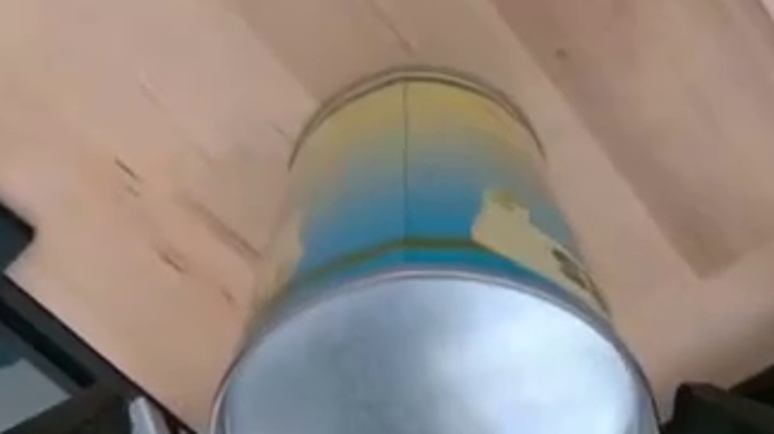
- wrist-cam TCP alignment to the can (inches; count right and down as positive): 0.2, 0.2
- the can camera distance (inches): 4.5
